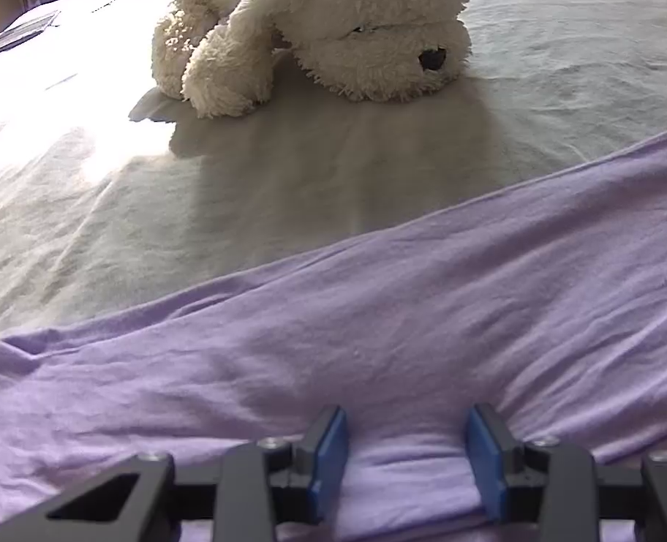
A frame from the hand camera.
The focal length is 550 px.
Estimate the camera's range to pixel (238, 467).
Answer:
3.7 inches
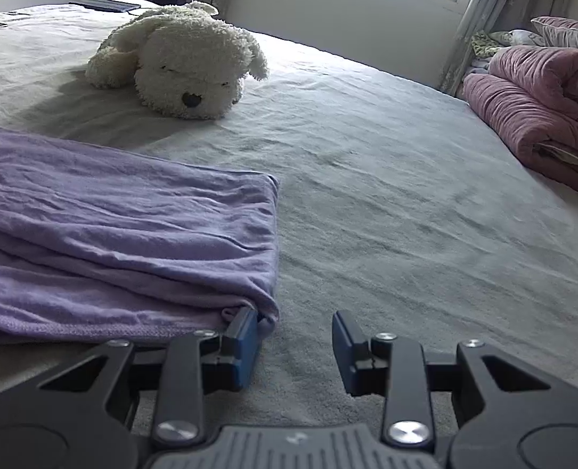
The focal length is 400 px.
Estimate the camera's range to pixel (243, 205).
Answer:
10.4 inches
